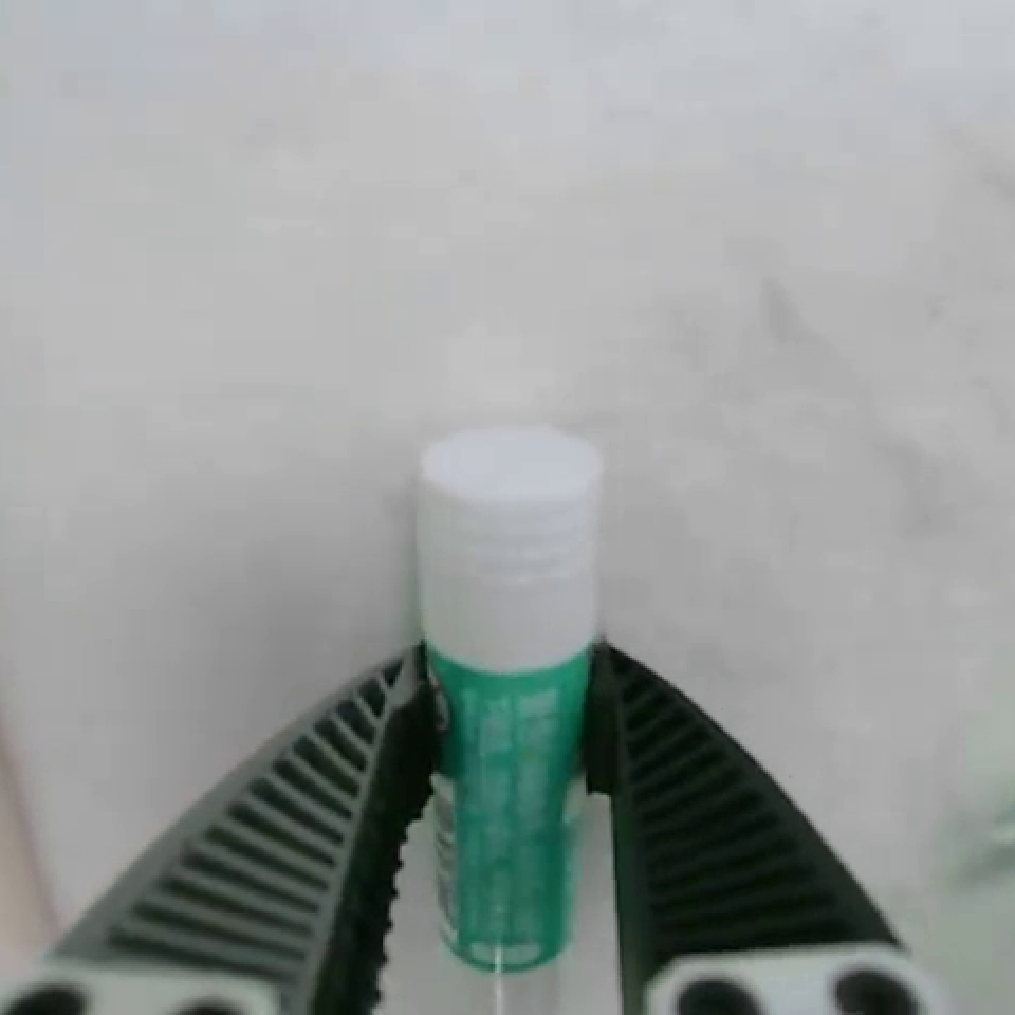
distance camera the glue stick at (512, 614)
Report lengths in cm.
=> ~11.0 cm
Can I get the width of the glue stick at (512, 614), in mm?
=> ~18 mm
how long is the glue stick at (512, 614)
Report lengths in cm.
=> ~7.3 cm
